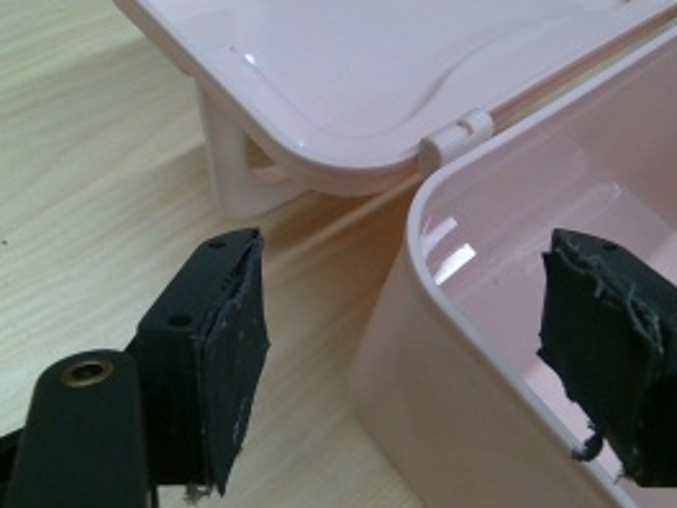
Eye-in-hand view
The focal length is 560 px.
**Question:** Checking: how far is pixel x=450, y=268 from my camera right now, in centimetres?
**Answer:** The depth is 26.6 cm.

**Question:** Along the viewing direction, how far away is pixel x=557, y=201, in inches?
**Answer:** Approximately 11.6 in.

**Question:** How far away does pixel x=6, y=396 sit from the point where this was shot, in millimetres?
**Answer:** About 217 mm.

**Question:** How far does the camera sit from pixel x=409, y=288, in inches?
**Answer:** Looks like 5.2 in.

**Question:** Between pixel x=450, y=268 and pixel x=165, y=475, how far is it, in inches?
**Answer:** Roughly 8.1 in.

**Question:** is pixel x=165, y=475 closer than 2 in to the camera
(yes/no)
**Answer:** no

